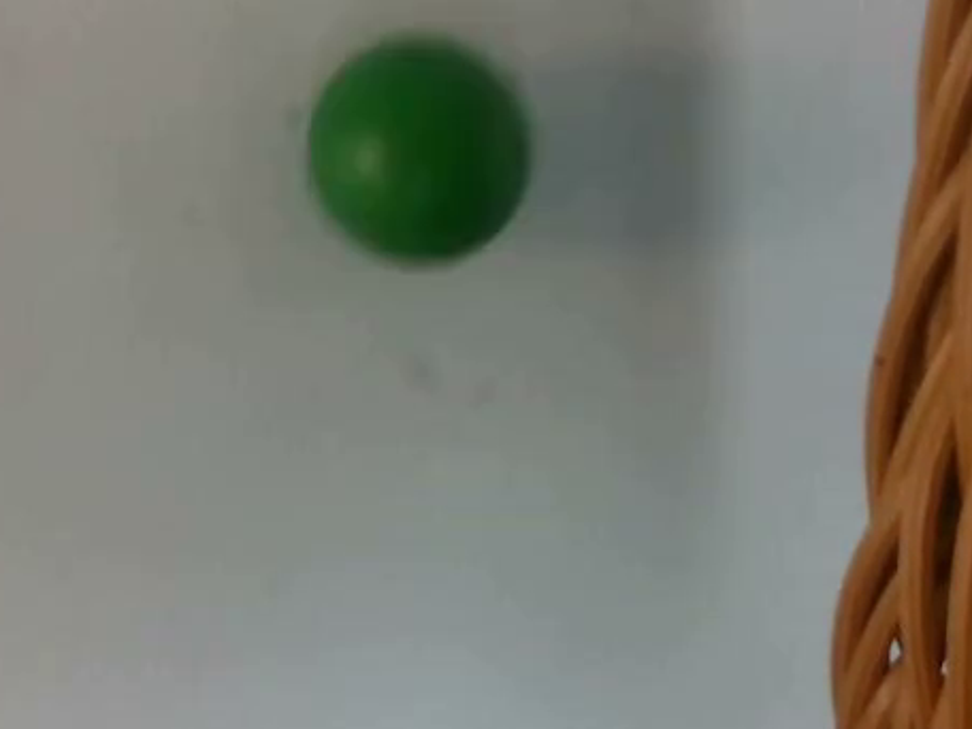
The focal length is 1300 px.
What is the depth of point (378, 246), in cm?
25.9
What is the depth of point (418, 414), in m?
0.30
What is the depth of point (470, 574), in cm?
31.1
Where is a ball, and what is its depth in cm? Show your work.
Pixel: (420, 150)
Edges: (308, 149), (529, 149)
Apparent span = 529 − 308 = 221 px
True span ≈ 4.5 cm
Depth = focal length × true span / apparent span = 1300 × 4.5 / 221 = 26.5 cm
